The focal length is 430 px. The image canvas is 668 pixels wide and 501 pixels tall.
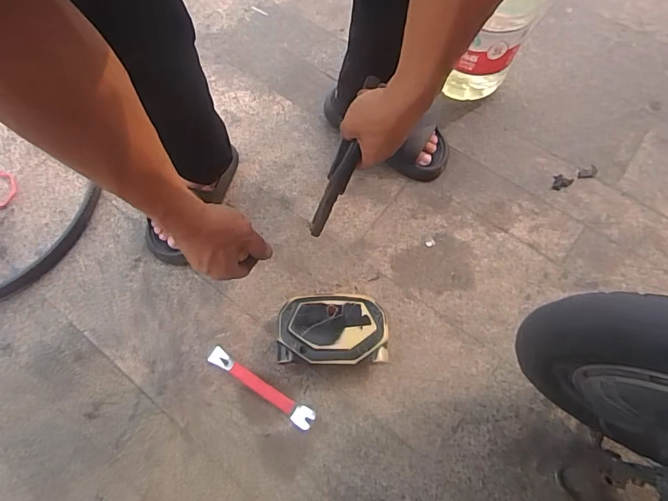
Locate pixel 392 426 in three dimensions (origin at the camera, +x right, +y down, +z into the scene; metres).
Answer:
(0.088, 0.266, 0.667)

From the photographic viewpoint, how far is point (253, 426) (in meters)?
0.649

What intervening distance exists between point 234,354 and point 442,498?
370mm

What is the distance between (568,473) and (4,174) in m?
1.089

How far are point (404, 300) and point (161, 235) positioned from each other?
43.2 centimetres

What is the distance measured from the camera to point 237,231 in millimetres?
430

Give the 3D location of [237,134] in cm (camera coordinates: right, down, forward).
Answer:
(-19.4, -23.2, 85.0)

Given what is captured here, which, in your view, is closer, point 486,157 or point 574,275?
point 574,275

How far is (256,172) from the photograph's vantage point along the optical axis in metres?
0.823

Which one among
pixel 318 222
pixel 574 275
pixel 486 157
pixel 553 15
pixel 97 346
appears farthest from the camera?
pixel 553 15

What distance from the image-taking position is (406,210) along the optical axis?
2.654 feet

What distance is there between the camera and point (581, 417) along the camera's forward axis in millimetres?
603

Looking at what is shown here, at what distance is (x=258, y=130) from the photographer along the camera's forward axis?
861 mm

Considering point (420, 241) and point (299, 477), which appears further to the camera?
point (420, 241)

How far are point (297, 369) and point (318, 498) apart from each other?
181mm

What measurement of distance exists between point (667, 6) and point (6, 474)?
60.95 inches

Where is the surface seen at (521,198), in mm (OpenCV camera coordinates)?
(341, -96, 823)

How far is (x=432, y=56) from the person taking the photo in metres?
0.363

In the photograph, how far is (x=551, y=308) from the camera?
488mm

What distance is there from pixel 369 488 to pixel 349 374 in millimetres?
162

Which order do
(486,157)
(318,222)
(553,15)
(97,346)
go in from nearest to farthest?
(318,222) → (97,346) → (486,157) → (553,15)

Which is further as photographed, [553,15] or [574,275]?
[553,15]

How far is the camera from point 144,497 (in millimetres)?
608
